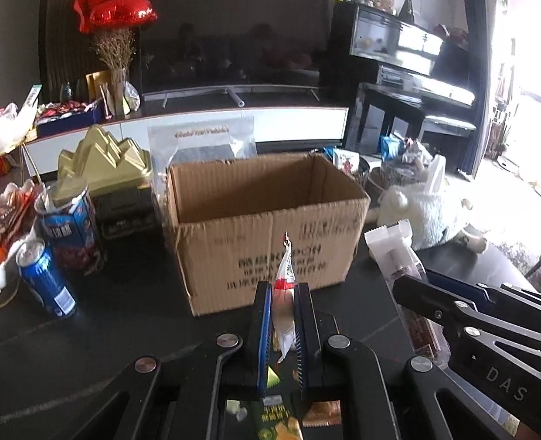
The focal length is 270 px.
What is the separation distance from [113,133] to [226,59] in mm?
775

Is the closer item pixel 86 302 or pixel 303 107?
pixel 86 302

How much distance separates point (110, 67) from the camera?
1123 millimetres

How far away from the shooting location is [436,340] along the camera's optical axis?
0.407ft

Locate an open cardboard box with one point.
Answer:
[268,206]

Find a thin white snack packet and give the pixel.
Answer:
[286,271]

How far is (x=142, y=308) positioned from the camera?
1.095ft

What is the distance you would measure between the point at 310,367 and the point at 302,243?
0.233 m

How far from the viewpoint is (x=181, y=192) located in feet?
1.216

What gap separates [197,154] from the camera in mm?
477

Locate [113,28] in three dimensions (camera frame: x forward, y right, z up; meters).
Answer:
(0.901, -0.790, 0.942)

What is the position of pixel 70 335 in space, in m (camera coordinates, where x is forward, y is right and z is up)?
(0.274, -0.285, -0.160)

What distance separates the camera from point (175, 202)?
36.8cm

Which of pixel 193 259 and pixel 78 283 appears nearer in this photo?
pixel 193 259

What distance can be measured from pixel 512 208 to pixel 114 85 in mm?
2967

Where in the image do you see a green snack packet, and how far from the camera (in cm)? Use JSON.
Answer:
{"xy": [280, 436], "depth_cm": 20.8}

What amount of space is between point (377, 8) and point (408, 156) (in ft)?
5.236

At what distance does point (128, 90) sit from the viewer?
1213mm

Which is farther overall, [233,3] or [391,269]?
[233,3]

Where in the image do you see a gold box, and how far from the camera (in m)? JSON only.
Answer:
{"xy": [107, 161], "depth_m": 0.398}

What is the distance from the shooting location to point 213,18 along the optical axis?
46.72 inches
